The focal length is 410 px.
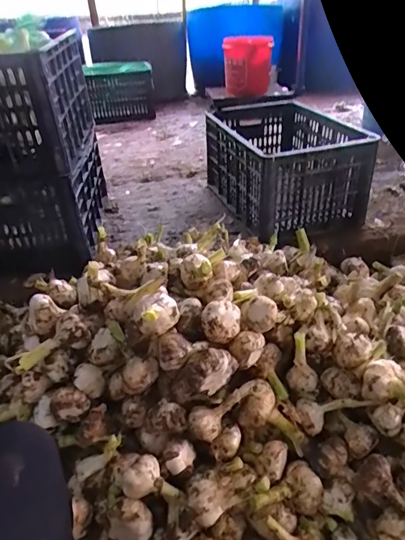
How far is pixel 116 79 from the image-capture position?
2.415 m

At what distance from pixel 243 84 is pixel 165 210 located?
1.472 m

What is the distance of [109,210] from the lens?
128.1cm

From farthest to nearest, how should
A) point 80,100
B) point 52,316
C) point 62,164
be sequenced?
point 80,100, point 62,164, point 52,316

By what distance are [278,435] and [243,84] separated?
223.4 centimetres

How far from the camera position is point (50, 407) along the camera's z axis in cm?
54.5

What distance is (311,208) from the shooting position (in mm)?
1028

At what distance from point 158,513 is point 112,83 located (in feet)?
7.593

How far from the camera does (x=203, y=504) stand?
17.69 inches

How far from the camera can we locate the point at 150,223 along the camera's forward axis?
1.189 metres

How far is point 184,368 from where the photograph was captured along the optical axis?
0.514m

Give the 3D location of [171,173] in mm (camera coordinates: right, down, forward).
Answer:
(-117, -360, 1539)

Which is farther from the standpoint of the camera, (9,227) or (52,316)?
(9,227)

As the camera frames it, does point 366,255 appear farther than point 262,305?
Yes

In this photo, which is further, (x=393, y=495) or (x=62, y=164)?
(x=62, y=164)

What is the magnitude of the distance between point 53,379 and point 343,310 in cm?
46.6

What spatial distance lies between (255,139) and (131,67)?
4.615ft

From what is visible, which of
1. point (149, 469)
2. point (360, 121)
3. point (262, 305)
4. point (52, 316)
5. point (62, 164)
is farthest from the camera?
point (360, 121)

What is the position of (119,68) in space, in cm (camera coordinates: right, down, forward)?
(-48.9, -118.9, 243.6)

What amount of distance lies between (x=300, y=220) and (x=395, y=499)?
67.9cm

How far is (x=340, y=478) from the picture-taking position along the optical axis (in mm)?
514

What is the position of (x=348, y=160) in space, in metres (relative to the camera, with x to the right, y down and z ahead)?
(0.347, -0.260, 0.983)

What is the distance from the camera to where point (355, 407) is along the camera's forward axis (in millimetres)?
532
